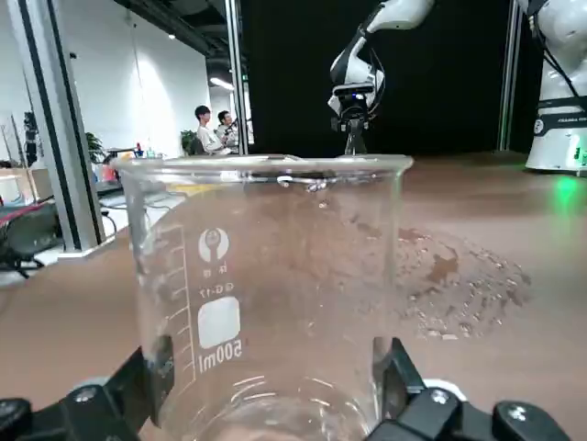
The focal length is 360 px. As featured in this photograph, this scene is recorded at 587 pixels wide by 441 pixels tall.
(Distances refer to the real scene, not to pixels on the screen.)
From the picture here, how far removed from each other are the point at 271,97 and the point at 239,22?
337 millimetres

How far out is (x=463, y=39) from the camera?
1488 millimetres

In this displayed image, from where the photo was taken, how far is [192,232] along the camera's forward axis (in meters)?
0.117

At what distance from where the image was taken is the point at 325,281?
0.128 metres

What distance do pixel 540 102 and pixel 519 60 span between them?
27.88 inches

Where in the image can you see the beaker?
(265, 302)

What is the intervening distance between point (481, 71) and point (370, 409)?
173.7 cm

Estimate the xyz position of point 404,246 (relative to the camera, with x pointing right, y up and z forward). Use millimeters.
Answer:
(142, -28, 464)

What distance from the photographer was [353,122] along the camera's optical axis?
0.930 metres

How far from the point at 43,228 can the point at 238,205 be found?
57.8cm

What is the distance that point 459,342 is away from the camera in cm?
26.0

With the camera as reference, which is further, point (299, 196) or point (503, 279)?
point (503, 279)

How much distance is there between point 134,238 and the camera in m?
0.119

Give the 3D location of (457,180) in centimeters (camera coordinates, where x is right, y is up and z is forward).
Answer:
(41.5, 11.5, 90.8)

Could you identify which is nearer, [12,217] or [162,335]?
[162,335]

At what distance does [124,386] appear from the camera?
0.106 m

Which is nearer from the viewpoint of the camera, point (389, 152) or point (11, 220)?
point (11, 220)

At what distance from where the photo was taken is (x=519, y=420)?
86 millimetres
